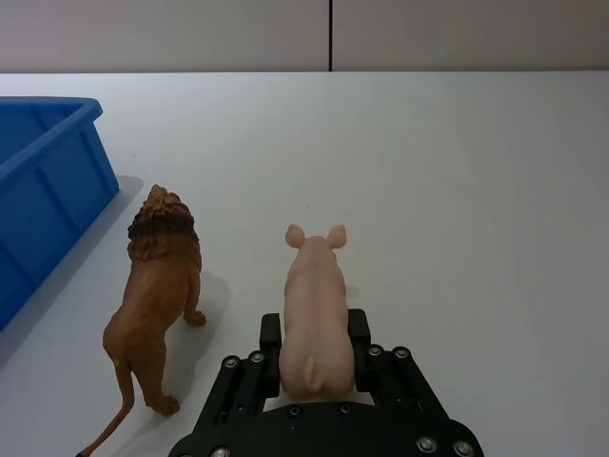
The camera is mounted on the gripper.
Query: what depth is point (338, 353) at
[A] 14 centimetres [B] 27 centimetres
Result: [A] 14 centimetres
Query: what depth is point (229, 101) at
[A] 110 centimetres [B] 43 centimetres [C] 27 centimetres [D] 69 centimetres
Result: [B] 43 centimetres
Query: what depth is point (331, 162) at
[A] 33 centimetres [B] 121 centimetres [C] 63 centimetres
Result: [A] 33 centimetres
